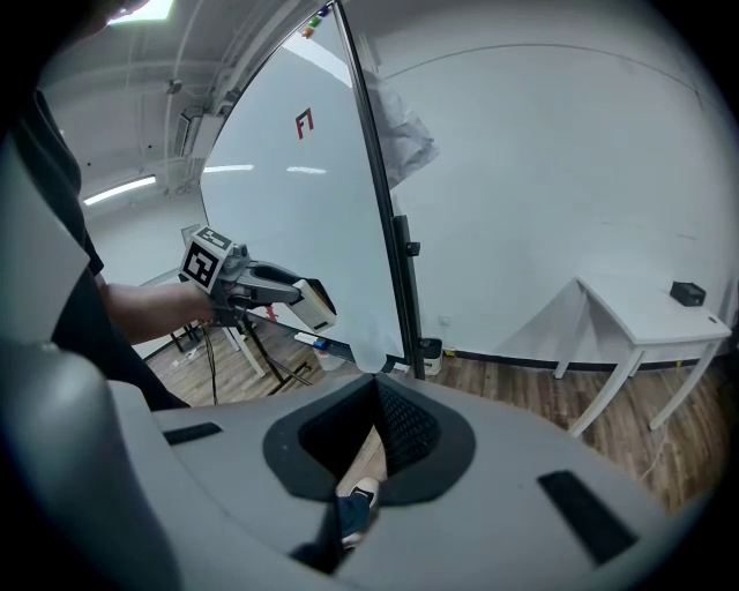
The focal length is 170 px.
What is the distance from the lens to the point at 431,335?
55.92 inches

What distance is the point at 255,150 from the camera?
0.37 metres

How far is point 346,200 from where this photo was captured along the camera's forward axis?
12.01 inches

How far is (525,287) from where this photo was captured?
888 millimetres

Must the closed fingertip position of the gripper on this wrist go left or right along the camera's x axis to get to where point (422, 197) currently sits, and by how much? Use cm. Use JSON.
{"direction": "right", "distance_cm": 31.9}

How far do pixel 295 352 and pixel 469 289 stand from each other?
1839mm

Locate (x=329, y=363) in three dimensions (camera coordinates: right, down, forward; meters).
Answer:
(-0.389, 0.651, 1.490)

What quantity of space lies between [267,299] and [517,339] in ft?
4.91

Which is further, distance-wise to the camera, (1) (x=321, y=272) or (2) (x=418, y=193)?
(2) (x=418, y=193)

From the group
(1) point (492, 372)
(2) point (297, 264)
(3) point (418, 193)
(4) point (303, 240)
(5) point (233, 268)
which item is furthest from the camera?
(1) point (492, 372)

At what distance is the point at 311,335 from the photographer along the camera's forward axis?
0.58m

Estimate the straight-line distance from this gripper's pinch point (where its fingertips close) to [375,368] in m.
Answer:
0.31

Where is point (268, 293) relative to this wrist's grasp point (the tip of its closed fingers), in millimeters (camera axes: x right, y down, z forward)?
(-158, -49, 146)

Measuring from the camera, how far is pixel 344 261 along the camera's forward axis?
370 mm

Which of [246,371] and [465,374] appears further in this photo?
[246,371]

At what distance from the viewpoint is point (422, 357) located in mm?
379

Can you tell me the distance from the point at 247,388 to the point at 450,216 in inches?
91.04

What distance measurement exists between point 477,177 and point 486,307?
0.83 metres

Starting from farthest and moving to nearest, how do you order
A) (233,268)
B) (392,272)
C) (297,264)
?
1. (297,264)
2. (392,272)
3. (233,268)

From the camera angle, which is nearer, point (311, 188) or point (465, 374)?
point (311, 188)

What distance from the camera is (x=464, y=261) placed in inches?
40.86

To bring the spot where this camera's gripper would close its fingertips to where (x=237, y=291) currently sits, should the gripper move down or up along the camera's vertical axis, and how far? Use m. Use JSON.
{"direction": "up", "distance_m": 0.053}

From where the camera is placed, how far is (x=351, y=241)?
34.0 centimetres

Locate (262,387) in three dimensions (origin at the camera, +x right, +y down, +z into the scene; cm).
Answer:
(-107.3, 93.9, 141.2)

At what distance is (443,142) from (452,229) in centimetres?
52.8

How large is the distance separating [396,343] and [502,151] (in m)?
1.12

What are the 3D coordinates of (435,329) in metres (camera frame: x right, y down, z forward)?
(0.521, 0.314, 1.368)
